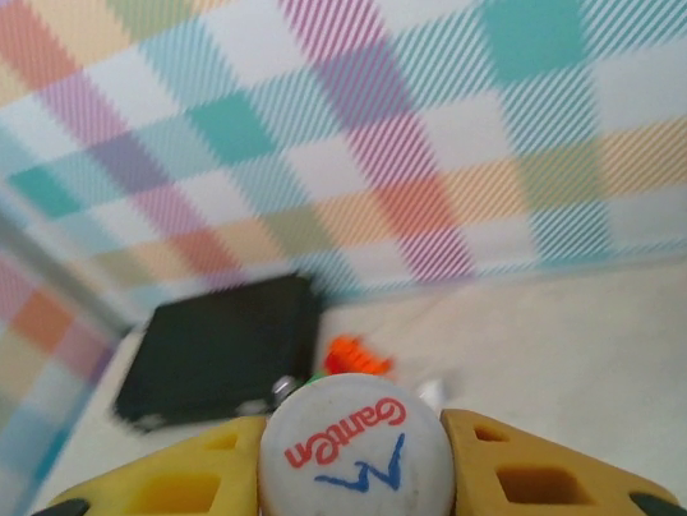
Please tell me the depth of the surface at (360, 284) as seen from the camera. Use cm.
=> It's 77.5 centimeters away.
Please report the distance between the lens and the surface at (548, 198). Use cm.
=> I'd estimate 59.9 centimeters.
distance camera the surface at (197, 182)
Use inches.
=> I'd estimate 26.8 inches.
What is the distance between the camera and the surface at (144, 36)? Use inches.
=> About 21.1 inches.
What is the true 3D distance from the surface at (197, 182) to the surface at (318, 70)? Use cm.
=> Straight line: 24.7 centimeters.
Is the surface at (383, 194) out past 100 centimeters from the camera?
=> no
